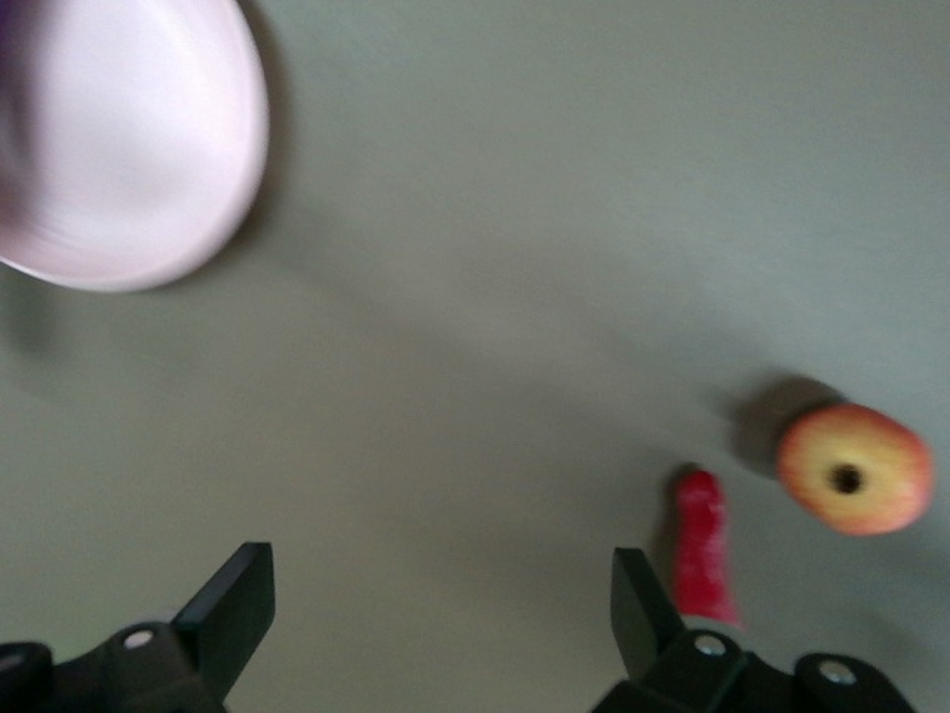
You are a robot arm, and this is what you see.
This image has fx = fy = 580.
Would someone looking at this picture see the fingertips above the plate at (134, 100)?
No.
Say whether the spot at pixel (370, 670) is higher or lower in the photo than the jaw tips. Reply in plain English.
In the photo, the spot at pixel (370, 670) appears lower than the jaw tips.
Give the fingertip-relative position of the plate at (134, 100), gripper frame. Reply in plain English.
It needs 17.1 centimeters left, 18.7 centimeters up and 15.1 centimeters forward.
